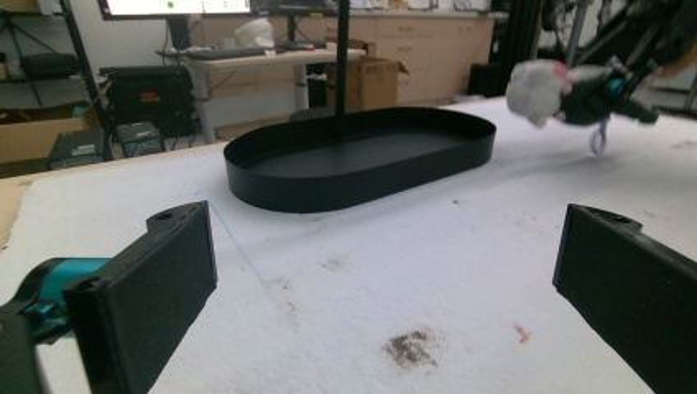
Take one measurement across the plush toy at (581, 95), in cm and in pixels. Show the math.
Real span ~ 5.7 cm
Endpoints: (580, 66), (582, 125)
Apparent span = sqrt((582 - 580)**2 + (125 - 66)**2) = 59 px
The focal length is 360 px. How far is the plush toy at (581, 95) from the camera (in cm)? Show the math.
Depth = focal length * real span / apparent span = 360 * 5.7 / 59 = 34.8 cm
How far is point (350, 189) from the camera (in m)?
0.278
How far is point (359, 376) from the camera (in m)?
0.150
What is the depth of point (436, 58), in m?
2.980
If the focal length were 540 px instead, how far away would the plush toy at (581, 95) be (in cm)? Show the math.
Depth = focal length * real span / apparent span = 540 * 5.7 / 59 = 52.2 cm
